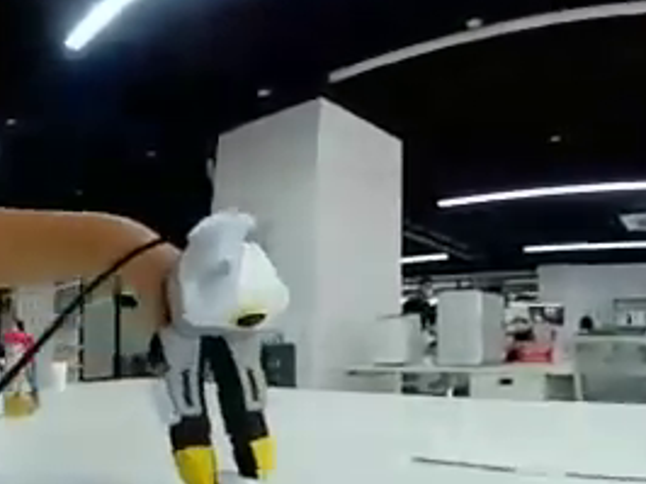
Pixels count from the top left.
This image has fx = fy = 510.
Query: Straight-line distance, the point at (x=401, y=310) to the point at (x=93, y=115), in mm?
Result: Looks like 3076 mm.
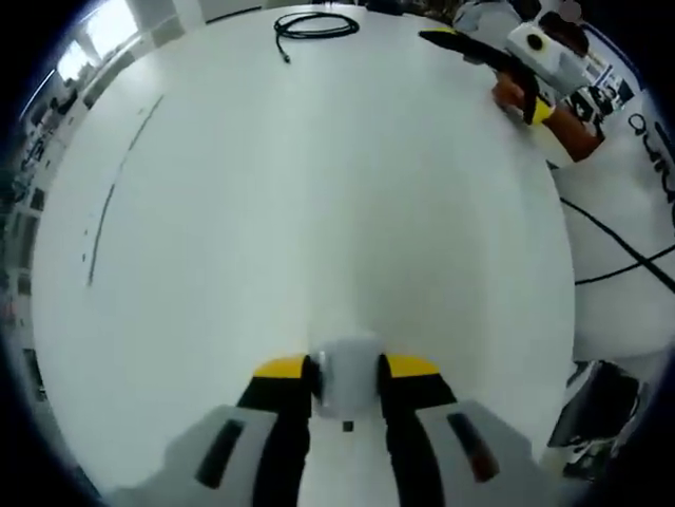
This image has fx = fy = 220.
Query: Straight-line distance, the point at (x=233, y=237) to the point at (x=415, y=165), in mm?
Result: Looks like 156 mm.
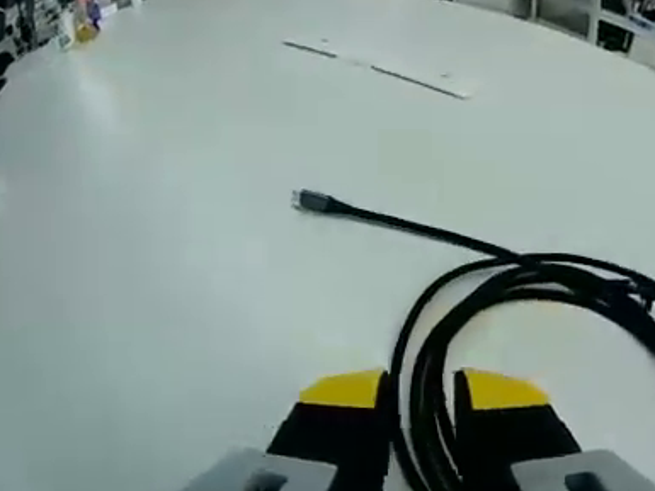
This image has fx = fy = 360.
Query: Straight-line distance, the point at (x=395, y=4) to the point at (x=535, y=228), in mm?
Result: Looks like 781 mm.
